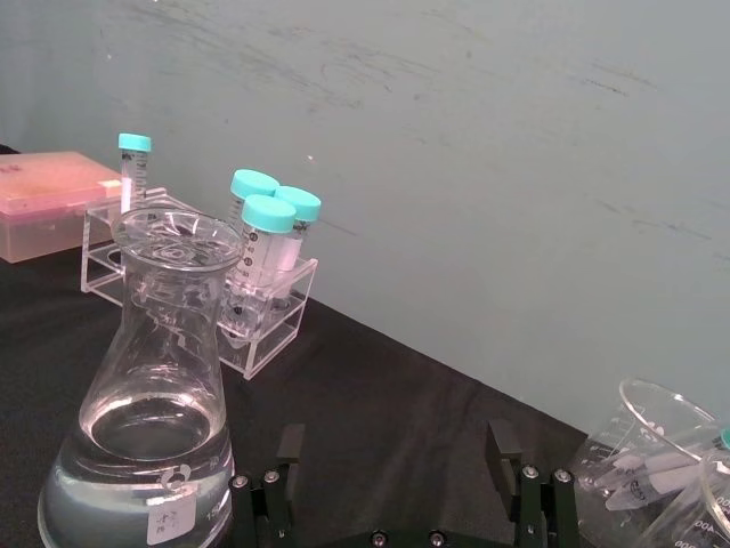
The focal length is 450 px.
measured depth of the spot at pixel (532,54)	55.9 centimetres
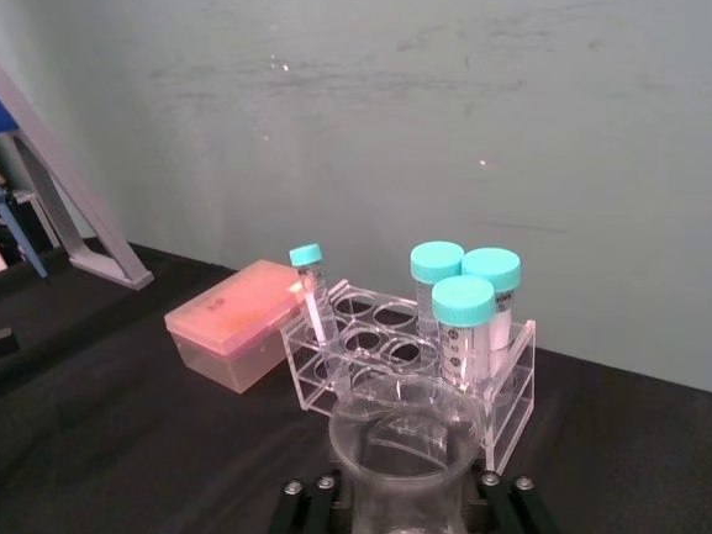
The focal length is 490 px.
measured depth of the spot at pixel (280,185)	90.1 centimetres
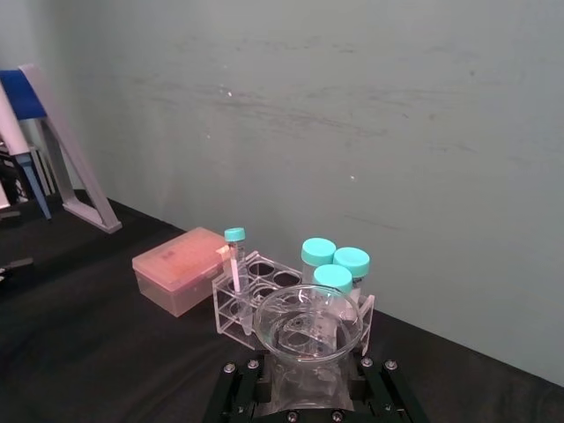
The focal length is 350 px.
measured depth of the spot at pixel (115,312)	43.5 centimetres
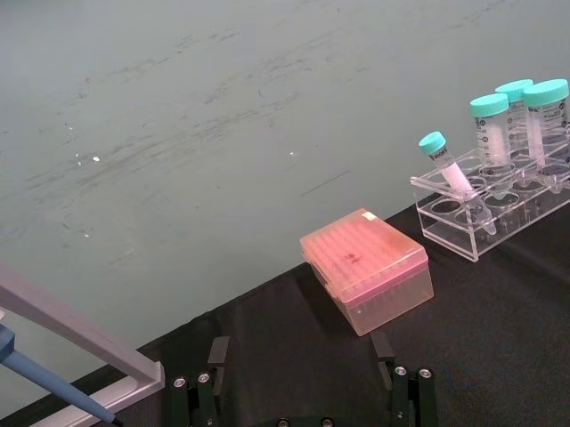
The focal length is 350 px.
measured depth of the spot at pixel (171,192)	64.1 centimetres
